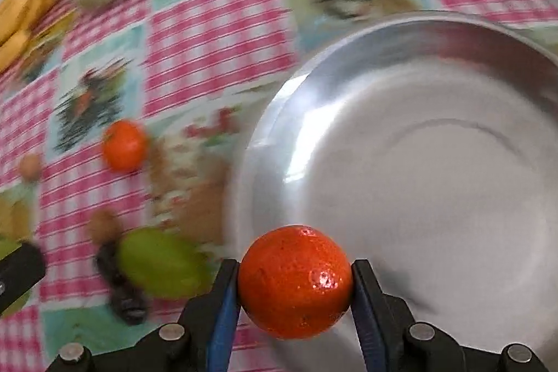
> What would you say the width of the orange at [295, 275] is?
38 millimetres.
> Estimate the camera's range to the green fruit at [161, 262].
166 millimetres.
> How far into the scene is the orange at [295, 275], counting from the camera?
102 millimetres.
